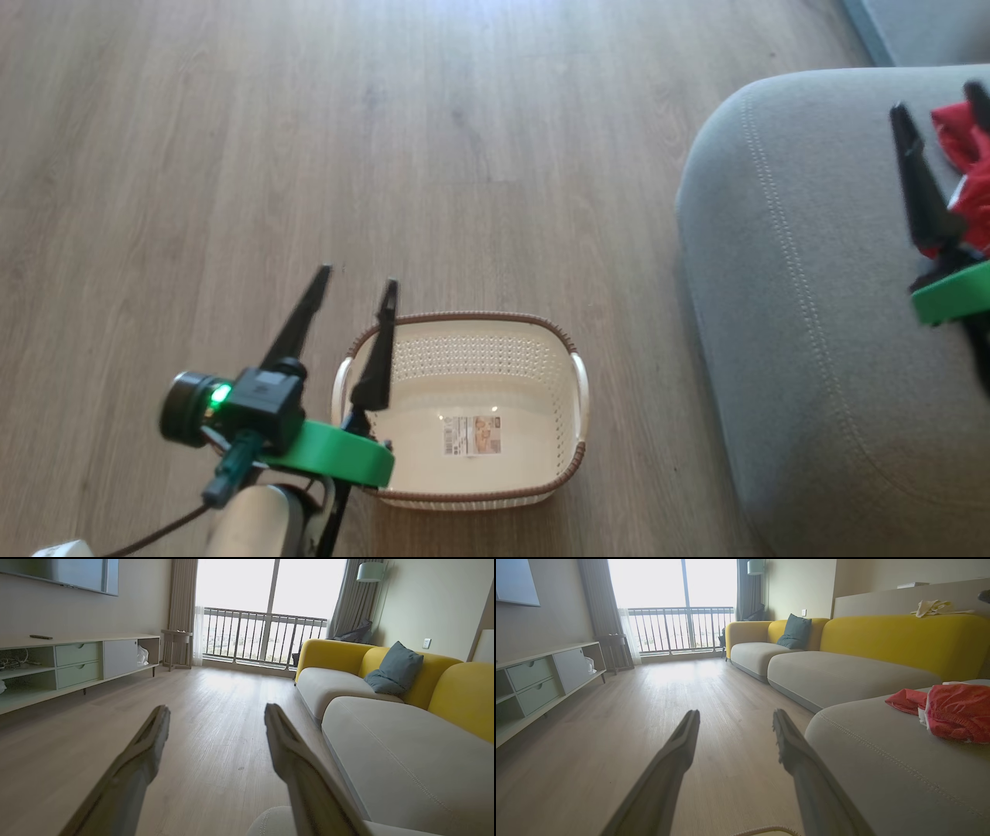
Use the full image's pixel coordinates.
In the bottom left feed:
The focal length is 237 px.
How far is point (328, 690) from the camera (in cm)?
155.6
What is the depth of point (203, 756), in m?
1.23
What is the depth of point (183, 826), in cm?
80.7
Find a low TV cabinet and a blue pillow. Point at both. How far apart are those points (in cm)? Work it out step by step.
Low TV cabinet: at (29, 669), depth ≈ 132.7 cm
Blue pillow: at (392, 669), depth ≈ 148.8 cm
Gap in the image plane ≈ 219.7 cm
Depth gap = 148.8 - 132.7 = 16.1 cm
Distance = sqrt(gap in the image plane^2 + depth gap^2) = sqrt(219.7^2 + 16.1^2) = 220.3 cm
